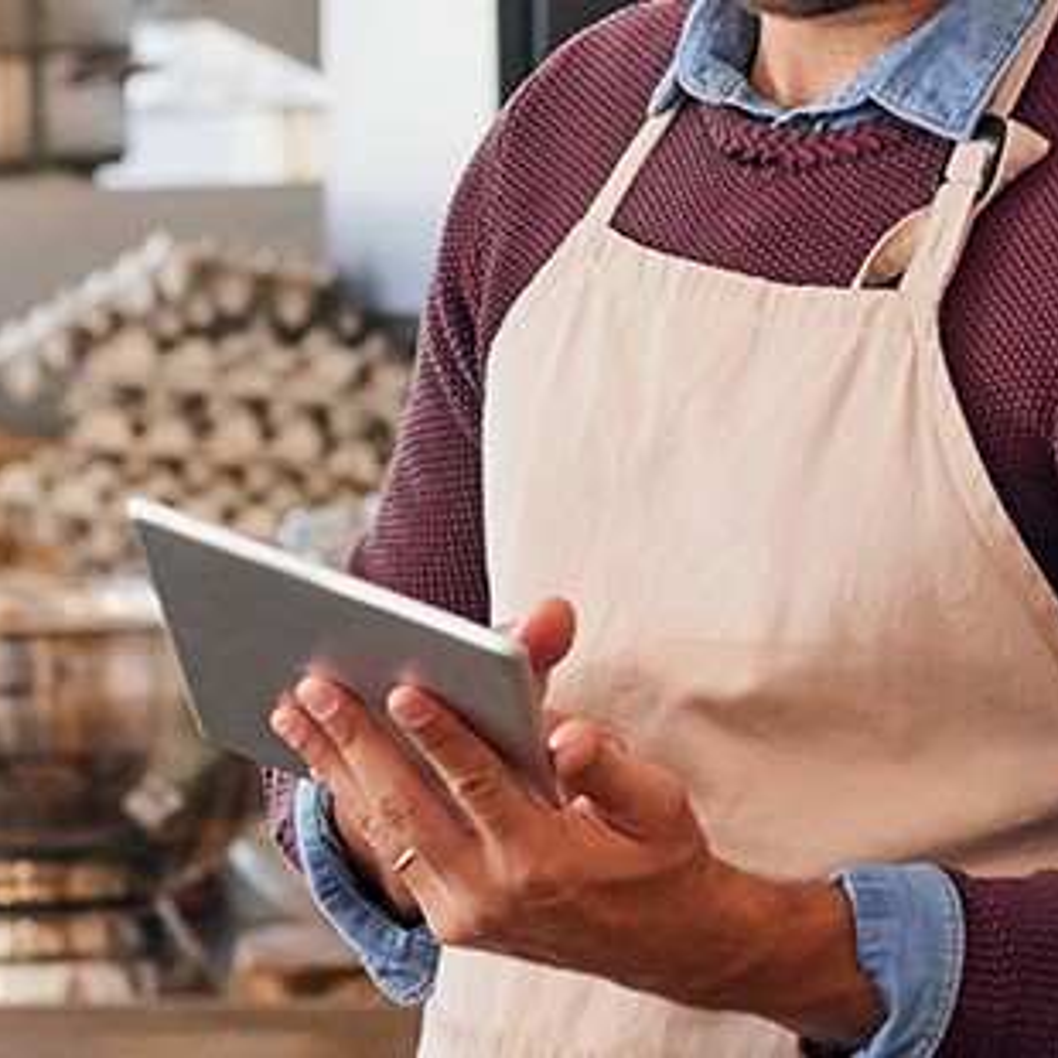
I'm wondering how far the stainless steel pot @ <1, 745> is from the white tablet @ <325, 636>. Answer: Roughly 1.62 metres
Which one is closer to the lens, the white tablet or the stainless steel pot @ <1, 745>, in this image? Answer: The white tablet
